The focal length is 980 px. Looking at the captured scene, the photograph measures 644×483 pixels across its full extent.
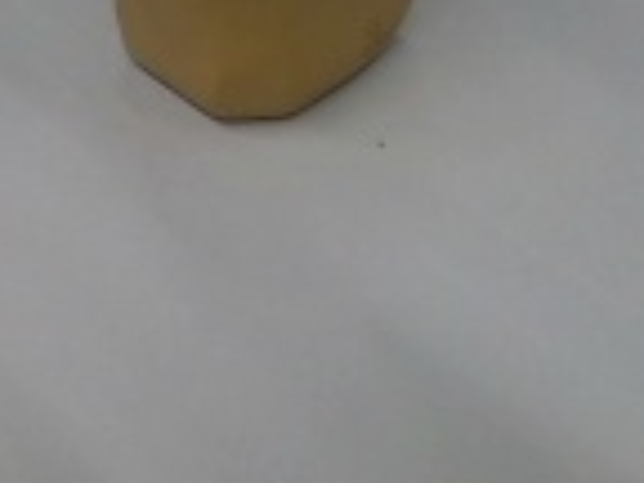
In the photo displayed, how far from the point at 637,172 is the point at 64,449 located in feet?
0.54

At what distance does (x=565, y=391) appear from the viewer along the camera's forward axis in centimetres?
23.1

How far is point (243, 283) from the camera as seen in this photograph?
0.802 ft

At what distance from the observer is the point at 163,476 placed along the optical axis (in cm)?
20.8

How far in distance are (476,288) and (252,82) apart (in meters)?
0.08

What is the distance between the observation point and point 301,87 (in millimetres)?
275

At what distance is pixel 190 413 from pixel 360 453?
0.04 m

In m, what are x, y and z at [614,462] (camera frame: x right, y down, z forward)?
(0.059, 0.047, 0.220)

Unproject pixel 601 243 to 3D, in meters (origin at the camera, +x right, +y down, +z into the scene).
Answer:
(0.065, 0.001, 0.260)

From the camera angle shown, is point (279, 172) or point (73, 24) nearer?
point (279, 172)

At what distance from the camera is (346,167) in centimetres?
27.3

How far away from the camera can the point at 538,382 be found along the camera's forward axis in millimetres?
232

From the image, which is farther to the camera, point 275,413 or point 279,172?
point 279,172

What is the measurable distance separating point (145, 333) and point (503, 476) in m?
0.09

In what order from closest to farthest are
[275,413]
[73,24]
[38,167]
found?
[275,413], [38,167], [73,24]

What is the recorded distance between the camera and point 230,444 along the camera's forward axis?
21.5 cm

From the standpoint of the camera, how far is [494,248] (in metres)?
0.26

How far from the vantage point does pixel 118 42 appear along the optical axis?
304mm

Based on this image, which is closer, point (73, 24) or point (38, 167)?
point (38, 167)

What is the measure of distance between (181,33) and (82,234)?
0.06 metres

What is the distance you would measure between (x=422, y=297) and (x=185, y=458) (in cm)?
7.1

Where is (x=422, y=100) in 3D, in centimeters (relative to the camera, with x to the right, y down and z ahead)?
(2.6, -3.9, 29.2)

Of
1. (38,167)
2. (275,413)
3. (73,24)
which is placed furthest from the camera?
(73,24)
